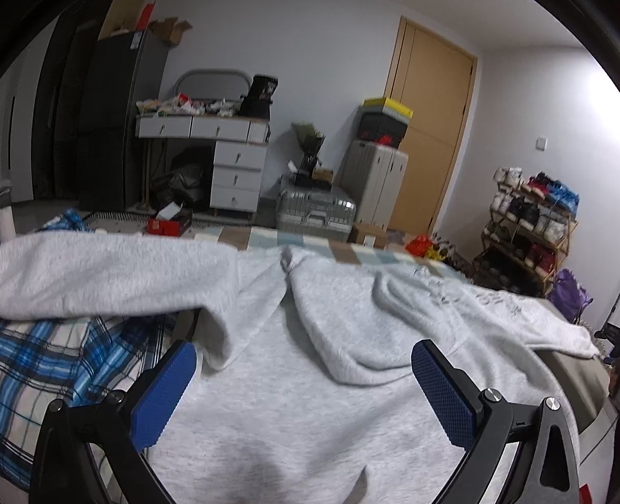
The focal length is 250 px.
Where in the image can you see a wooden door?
[427, 125]

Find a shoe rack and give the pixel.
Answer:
(530,228)

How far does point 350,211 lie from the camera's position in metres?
1.491

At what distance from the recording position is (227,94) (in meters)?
1.563

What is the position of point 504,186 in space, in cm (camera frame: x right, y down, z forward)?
(133.9, -47.7, 131.0)

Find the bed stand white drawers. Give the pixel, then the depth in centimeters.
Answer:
(238, 175), 153.1 centimeters

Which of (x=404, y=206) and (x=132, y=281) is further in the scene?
(x=404, y=206)

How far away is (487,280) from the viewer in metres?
1.415

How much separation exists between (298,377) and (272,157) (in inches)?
74.77

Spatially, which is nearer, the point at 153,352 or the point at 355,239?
the point at 153,352

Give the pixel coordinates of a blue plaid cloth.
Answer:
(28, 368)

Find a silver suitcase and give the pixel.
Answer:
(316, 212)

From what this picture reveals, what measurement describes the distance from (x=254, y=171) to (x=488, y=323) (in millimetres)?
1504

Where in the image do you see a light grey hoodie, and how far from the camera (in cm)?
(287, 409), 20.5 cm

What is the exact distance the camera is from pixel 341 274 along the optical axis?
41.8 centimetres

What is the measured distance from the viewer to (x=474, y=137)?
186.5cm

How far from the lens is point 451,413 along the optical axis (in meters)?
0.063

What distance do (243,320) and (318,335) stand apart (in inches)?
3.75

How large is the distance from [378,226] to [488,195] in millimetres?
1079

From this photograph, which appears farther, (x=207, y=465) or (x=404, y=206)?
(x=404, y=206)

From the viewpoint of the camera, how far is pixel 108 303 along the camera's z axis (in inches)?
5.86

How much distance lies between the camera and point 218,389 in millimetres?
204

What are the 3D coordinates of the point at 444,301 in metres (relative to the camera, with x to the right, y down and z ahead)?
(0.267, 0.094, 0.438)
